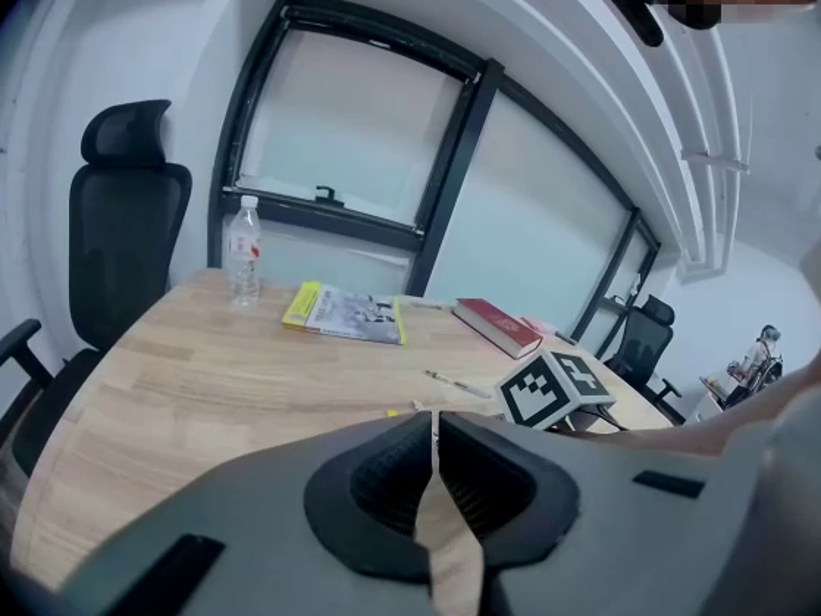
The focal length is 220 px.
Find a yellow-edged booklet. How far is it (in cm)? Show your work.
Position in the image: (325, 310)
Edges: (292, 302), (401, 324)
Apparent size = √((401 - 292)² + (324 - 302)²) = 111 px
Actual size ≈ 26.5 cm
Distance from the camera = focal length × actual size / apparent size = 220 × 26.5 / 111 = 52.5 cm
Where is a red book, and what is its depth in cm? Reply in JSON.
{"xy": [501, 328], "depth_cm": 64.1}
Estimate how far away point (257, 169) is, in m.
0.676
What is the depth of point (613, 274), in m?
1.695
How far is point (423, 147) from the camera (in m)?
0.863
